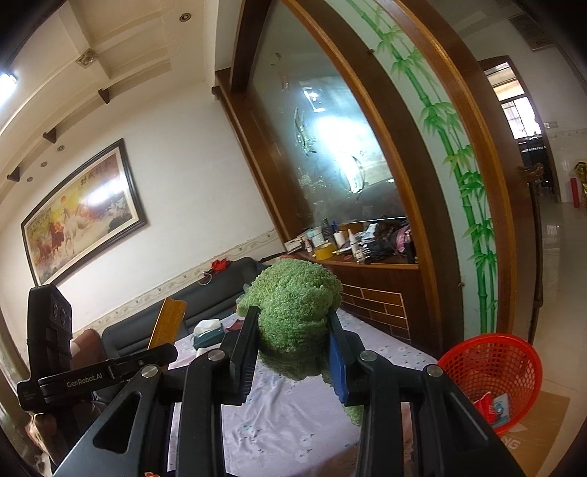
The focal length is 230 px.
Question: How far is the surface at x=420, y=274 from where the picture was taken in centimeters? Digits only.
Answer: 57.1

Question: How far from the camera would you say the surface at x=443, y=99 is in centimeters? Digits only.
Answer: 35.4

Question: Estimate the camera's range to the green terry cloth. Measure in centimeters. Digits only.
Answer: 10.2

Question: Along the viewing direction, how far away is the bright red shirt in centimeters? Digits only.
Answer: can't see any bright red shirt

